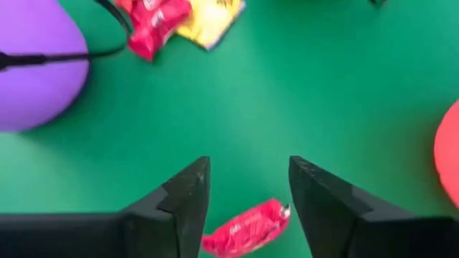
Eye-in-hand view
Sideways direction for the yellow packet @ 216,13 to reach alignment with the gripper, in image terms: right.
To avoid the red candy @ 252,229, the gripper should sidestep left.
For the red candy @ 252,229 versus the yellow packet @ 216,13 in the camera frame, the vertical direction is down.
